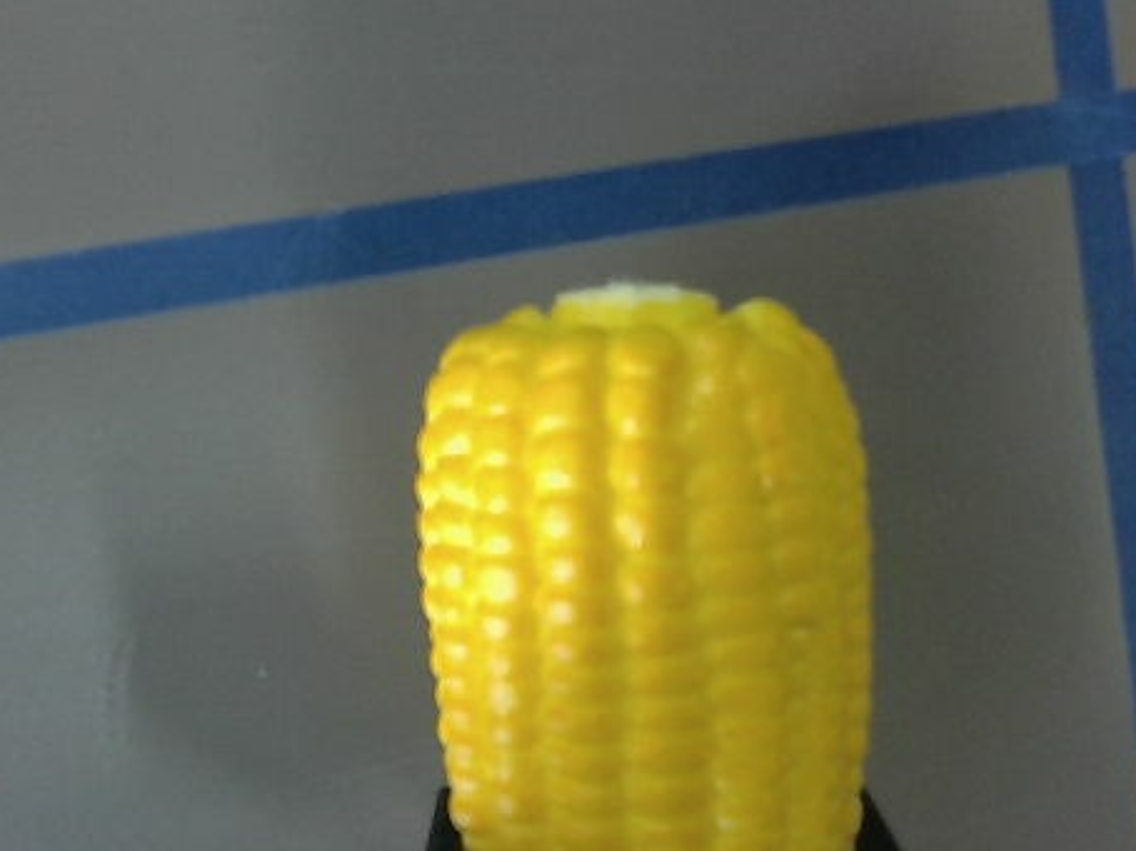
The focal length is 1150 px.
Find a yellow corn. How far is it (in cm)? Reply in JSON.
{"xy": [642, 495], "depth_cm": 11.8}
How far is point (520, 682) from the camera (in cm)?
12.3
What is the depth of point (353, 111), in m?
0.157
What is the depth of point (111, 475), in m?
0.155
